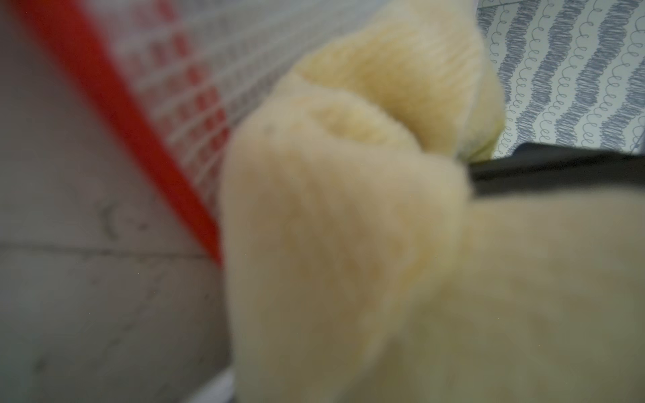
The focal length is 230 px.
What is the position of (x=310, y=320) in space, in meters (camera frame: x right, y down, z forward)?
(-0.002, 0.033, 0.065)

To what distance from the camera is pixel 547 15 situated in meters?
0.432

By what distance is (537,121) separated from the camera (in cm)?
49.0

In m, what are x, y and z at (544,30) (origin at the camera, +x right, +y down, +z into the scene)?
(0.439, -0.303, 0.437)

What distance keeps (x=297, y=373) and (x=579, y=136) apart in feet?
2.265

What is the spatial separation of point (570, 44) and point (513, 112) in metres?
0.130

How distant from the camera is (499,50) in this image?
48.3cm

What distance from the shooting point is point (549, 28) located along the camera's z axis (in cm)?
43.4

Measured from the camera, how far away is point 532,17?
0.442m

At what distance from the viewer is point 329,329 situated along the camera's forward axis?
64 millimetres

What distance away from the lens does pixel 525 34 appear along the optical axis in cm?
45.2

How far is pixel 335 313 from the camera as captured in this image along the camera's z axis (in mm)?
64

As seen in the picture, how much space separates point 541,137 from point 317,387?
673mm

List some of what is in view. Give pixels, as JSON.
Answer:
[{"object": "cloth", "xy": [331, 244]}]

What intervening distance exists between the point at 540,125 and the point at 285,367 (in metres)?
0.677
